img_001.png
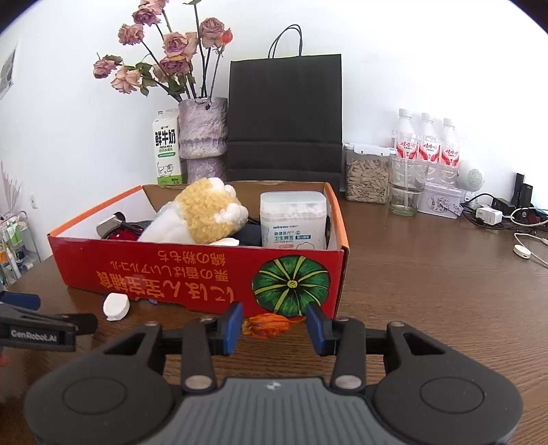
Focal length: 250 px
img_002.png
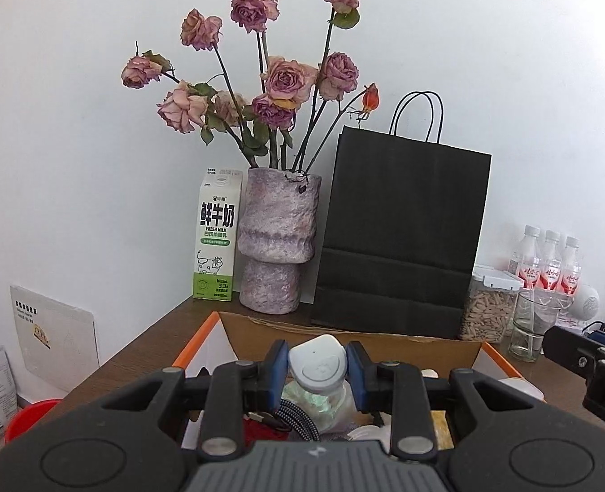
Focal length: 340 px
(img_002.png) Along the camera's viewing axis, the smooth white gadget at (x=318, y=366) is 12.3 centimeters out.
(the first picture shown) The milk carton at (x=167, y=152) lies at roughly 59.1 centimeters from the camera.
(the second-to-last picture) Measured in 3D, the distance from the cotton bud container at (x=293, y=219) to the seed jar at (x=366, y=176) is 34.0 centimeters.
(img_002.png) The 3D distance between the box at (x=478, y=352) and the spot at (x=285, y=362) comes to 33.9 centimeters.
